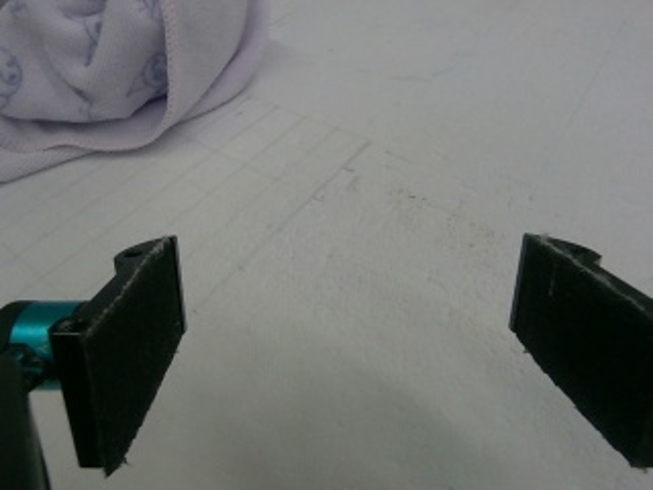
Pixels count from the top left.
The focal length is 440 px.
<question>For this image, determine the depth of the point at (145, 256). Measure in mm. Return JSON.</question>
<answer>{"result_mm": 86}</answer>
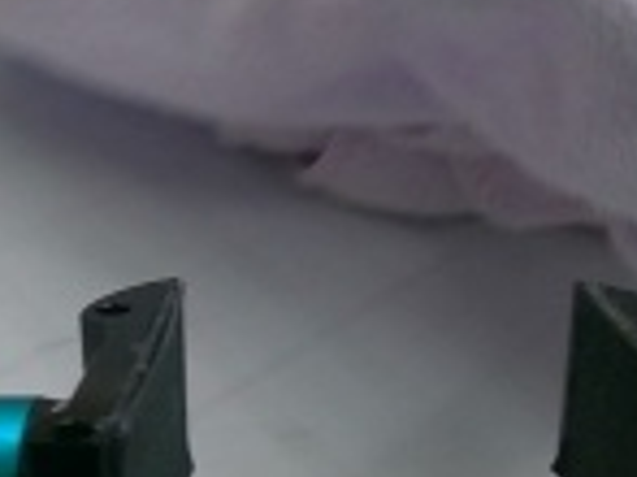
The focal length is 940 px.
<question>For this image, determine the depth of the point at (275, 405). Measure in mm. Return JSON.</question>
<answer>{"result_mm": 146}</answer>
